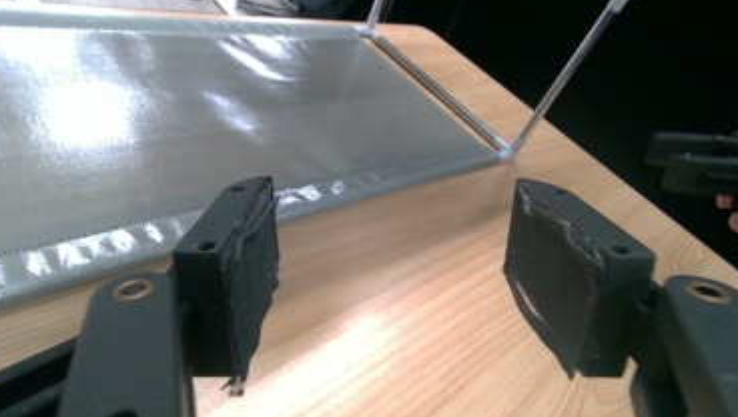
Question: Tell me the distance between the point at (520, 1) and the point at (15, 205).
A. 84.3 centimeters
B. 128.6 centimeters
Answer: B

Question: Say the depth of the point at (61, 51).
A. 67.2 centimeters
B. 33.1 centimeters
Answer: B

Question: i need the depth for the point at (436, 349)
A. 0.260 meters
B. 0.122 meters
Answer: A

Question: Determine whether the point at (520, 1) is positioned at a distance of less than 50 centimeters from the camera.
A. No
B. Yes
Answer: A

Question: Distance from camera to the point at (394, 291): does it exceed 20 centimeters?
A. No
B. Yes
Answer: B

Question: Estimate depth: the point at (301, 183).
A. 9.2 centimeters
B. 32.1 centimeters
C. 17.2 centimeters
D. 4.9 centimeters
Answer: B

